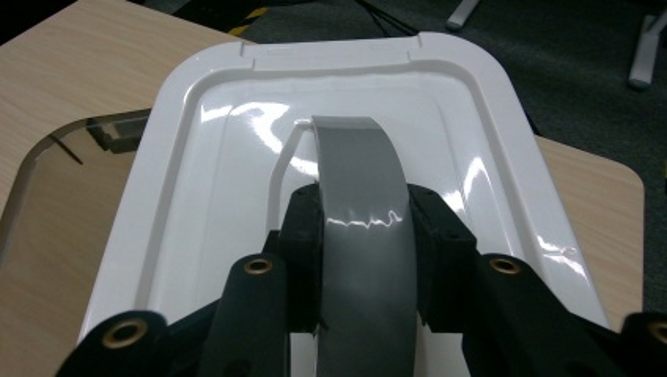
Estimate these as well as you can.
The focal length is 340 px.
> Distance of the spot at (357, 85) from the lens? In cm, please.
18.5 centimetres or so.
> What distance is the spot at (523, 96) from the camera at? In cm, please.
Roughly 125.3 centimetres.
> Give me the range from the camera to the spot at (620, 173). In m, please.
The spot at (620, 173) sits about 0.349 metres away.
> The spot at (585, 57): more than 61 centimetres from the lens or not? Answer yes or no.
Yes.
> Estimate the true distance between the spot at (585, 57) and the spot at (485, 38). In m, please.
Just about 0.393 metres.
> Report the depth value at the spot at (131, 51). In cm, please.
About 46.5 centimetres from the camera.
